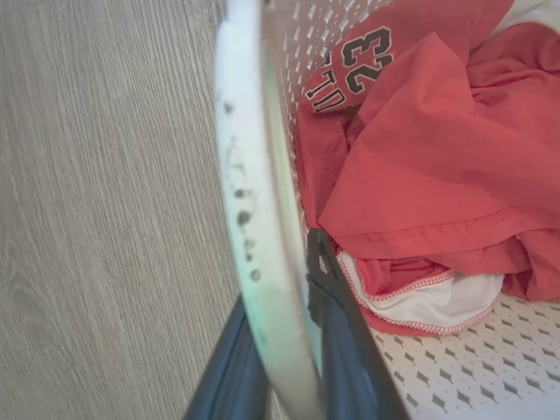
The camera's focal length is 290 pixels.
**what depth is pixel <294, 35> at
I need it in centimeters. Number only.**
11.9

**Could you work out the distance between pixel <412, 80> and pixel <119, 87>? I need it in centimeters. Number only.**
23.4

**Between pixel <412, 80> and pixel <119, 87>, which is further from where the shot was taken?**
pixel <119, 87>

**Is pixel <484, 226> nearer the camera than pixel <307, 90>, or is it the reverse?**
pixel <484, 226>

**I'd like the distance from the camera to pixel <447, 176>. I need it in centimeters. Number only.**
13.5

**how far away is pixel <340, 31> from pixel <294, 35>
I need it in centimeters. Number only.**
4.9

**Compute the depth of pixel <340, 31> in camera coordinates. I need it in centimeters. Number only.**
15.1

